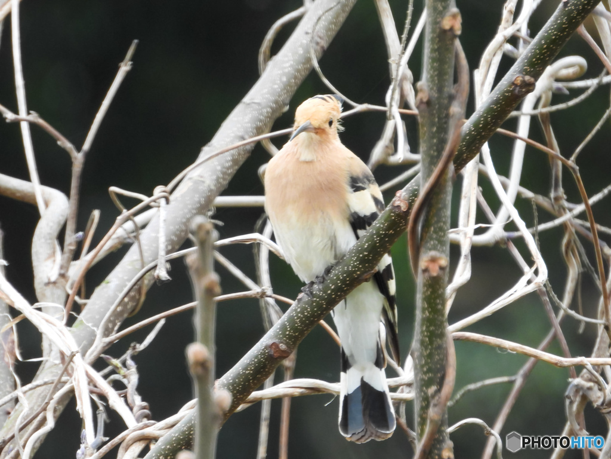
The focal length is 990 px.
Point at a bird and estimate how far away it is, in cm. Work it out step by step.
Position in the image: (320, 238)
Edge pixels: (303, 104), (381, 439)
Size in pixels = √((381 - 303)² + (439 - 104)²) = 344 px
True size ≈ 23.5 cm
Distance = focal length × true size / size in pixels = 990 × 23.5 / 344 = 67.6 cm
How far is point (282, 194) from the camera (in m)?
0.678
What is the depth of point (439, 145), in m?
0.396
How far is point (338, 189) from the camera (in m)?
0.673
